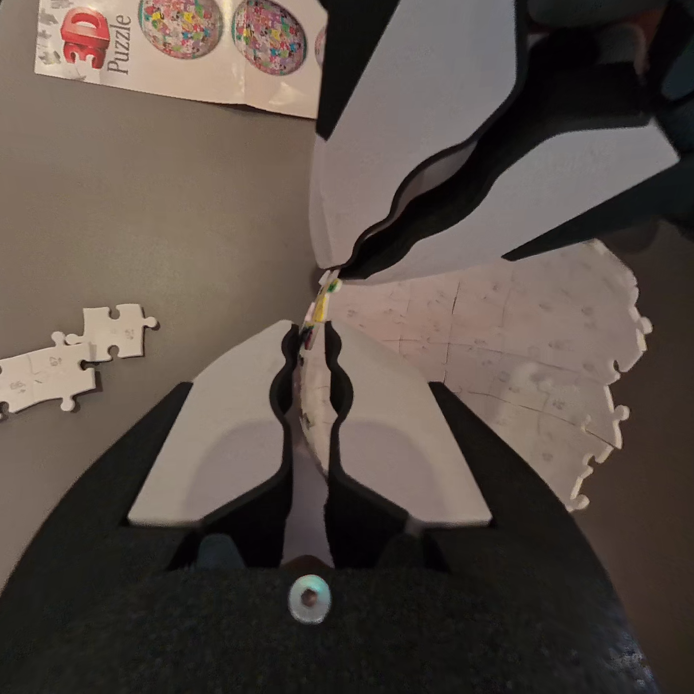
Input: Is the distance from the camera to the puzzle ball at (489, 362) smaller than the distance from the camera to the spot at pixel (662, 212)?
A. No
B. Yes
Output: A
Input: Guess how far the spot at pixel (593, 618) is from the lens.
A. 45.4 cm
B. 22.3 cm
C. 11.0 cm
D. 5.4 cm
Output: D
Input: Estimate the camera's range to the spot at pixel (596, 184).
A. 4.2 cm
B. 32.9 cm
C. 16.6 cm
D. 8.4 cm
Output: D
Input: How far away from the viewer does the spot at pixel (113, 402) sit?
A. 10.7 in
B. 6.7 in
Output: B
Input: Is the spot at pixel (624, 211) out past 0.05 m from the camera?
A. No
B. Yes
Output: B
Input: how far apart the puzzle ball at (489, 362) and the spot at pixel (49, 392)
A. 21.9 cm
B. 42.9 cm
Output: A
